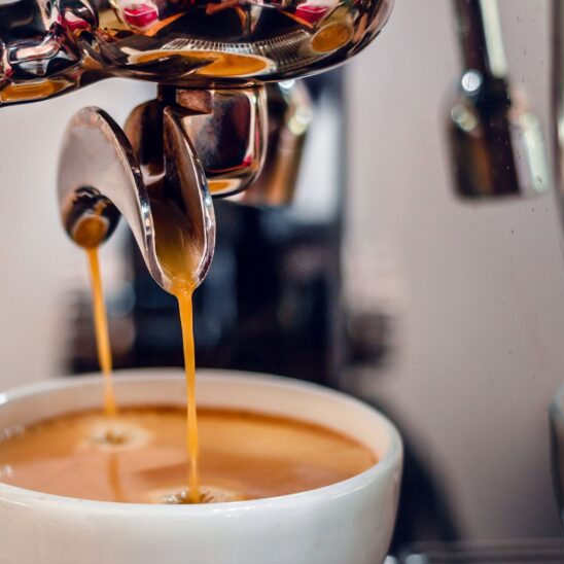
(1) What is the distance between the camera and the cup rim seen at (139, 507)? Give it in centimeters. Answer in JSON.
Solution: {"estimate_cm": 28.4}
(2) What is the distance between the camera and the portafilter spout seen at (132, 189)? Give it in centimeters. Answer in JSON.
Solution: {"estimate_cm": 27.4}
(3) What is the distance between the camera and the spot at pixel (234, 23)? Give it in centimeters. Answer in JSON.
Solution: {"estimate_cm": 26.0}
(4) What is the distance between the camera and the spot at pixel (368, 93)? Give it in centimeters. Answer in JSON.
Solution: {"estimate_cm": 42.6}
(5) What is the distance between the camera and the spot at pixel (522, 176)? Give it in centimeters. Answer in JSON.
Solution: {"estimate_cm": 33.3}
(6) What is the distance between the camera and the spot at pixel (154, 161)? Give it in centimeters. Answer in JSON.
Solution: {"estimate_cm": 28.8}
